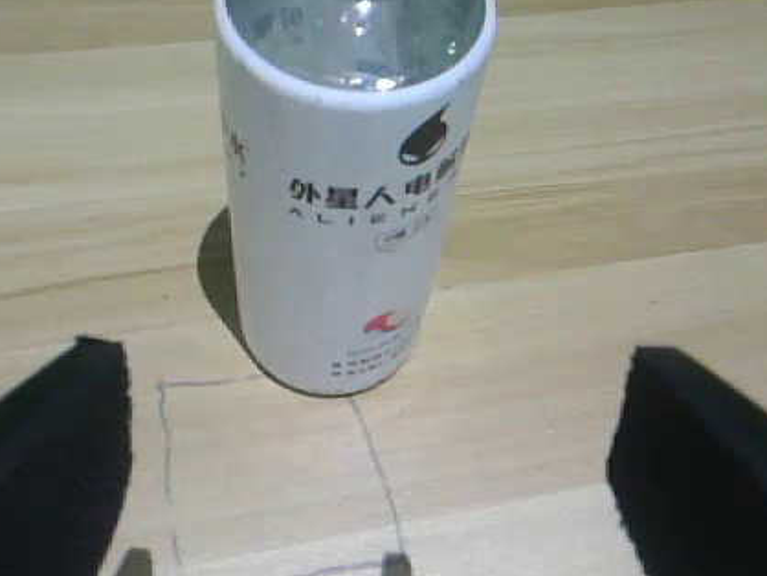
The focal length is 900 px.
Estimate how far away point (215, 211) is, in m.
0.35
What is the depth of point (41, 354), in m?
0.31
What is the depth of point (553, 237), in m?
0.36
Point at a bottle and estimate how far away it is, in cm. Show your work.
Position in the image: (355, 169)
Endpoints: (221, 106), (478, 94)
Apparent size = sqrt((478 - 221)^2 + (106 - 94)^2) = 257 px
True size: about 6.0 cm
Depth = focal length * true size / apparent size = 900 * 6.0 / 257 = 21.0 cm
